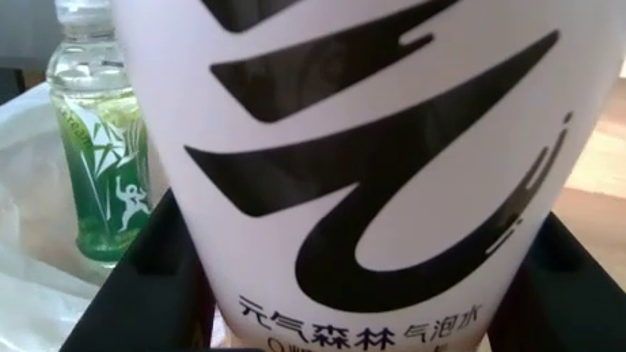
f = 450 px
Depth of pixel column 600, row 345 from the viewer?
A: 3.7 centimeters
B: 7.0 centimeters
B
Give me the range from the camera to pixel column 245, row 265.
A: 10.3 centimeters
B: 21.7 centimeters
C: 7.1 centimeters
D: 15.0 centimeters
C
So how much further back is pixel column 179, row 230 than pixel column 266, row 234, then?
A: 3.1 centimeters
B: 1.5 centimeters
A
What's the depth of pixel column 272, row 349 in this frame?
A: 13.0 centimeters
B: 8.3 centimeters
B
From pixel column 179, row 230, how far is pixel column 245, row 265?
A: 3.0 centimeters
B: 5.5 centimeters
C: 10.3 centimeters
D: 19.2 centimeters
A
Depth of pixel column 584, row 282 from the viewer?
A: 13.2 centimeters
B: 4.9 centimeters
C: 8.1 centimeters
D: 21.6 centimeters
C
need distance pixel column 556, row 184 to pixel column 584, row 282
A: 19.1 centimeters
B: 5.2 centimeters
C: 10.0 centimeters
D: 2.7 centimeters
D
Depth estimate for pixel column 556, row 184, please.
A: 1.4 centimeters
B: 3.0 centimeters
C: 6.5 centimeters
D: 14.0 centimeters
C
